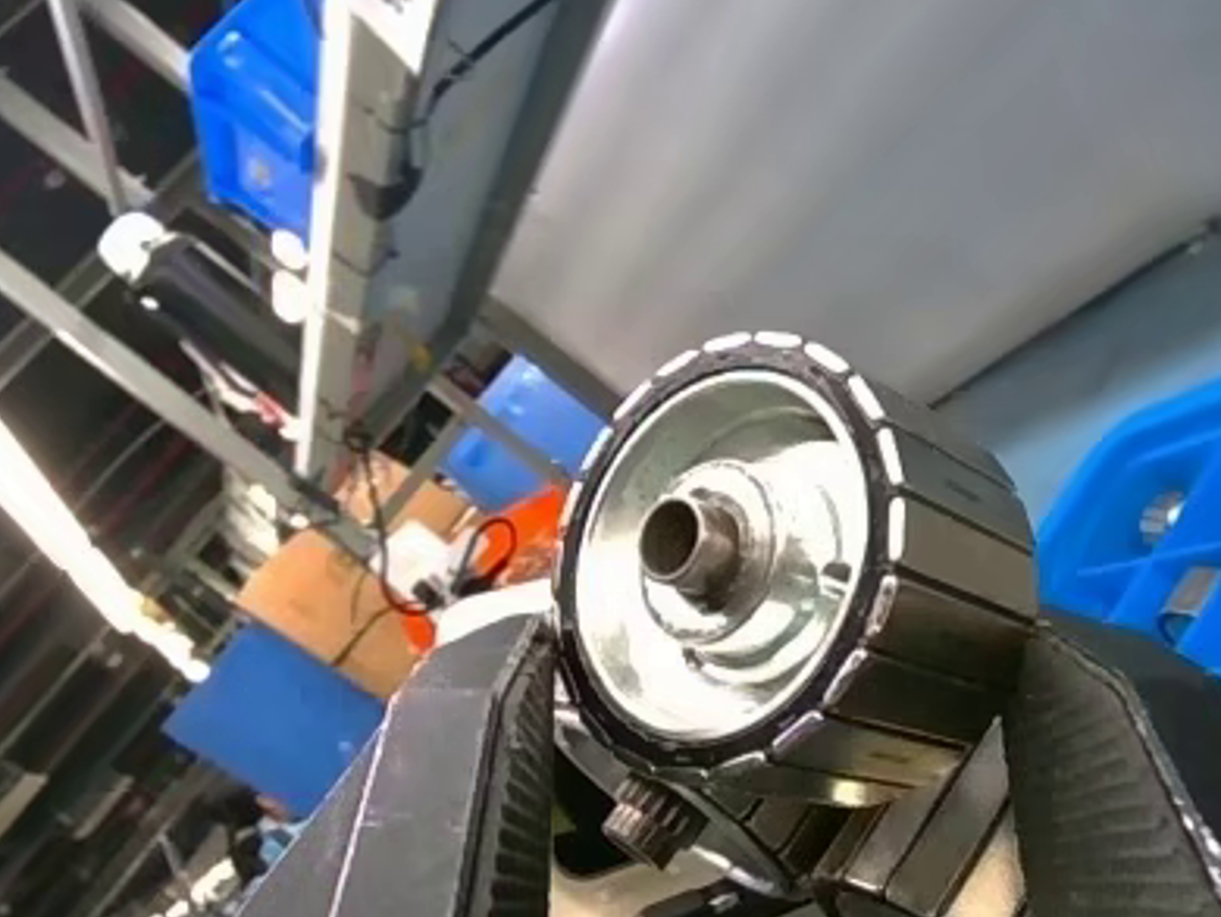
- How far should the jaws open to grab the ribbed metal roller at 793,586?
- Maybe 4.3 centimetres.
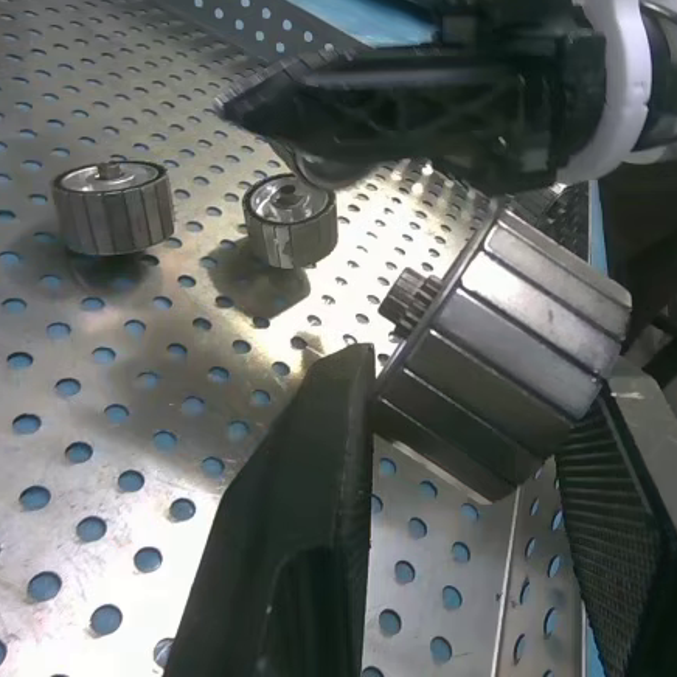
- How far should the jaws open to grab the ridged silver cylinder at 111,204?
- Maybe 3.3 centimetres.
